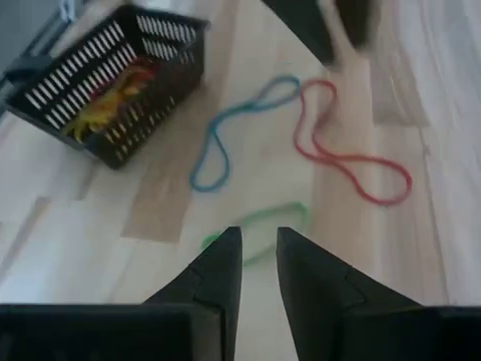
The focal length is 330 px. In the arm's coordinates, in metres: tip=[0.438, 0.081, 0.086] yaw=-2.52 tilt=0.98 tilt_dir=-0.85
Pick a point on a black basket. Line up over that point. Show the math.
Black basket: at (157, 35)
Going straight down, the gripper lands at: (272, 311)
Gap right in the picture ≈ -0.090 m
Gap up in the picture ≈ 0.250 m
Picture right, in the arm's axes = (cos(yaw), sin(yaw)) = (cos(-2.52), sin(-2.52)) = (-0.813, -0.582)
Picture up, in the arm's axes = (-sin(yaw), cos(yaw)) = (0.582, -0.813)
Move = gap right · picture right + gap up · picture up = -0.090 · (-0.813, -0.582) + 0.250 · (0.582, -0.813) = (0.219, -0.151) m
New position = tip + move = (0.438, 0.081) + (0.219, -0.151) = (0.657, -0.070) m
Distance to move = √(0.219² + (-0.151)²) = 0.266 m
Already lined up (within 0.02 m)? 0.266 ≥ 0.02, so no
